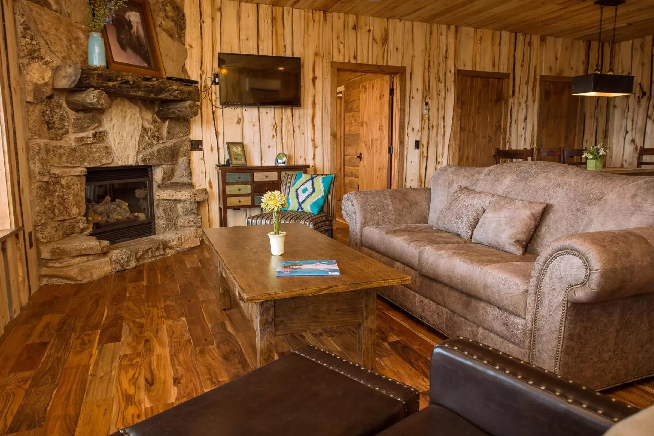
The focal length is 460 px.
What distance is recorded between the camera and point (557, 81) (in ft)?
21.7

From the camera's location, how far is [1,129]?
285 centimetres

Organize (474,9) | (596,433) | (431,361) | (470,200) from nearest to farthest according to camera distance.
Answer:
(596,433)
(431,361)
(470,200)
(474,9)

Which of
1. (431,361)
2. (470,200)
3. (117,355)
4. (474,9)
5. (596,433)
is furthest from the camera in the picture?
(474,9)

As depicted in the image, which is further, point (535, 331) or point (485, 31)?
point (485, 31)

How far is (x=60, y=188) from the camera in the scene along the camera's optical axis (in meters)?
3.60

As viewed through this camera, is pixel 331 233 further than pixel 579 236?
Yes

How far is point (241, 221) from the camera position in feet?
17.4

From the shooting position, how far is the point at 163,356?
2296 mm

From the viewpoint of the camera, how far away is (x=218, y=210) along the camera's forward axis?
5153 millimetres

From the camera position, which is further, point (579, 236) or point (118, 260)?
point (118, 260)

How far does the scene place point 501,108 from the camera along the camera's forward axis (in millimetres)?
6397

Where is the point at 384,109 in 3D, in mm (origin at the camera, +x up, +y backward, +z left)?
(1443, -6097, -769)

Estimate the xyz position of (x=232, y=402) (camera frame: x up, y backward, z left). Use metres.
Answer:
(-0.45, -1.11, 0.23)

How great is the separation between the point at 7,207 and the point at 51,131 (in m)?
0.88

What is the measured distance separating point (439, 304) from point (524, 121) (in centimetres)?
499

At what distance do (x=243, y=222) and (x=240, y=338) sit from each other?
2900 mm

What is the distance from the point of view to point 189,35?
4.77 m

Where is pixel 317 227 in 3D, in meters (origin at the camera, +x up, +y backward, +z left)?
(-0.08, -3.82, 0.08)

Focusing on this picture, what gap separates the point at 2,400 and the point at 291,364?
4.62 feet

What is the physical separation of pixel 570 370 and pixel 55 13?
4068mm

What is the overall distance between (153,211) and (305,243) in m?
2.65

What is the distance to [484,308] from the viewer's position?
2164mm
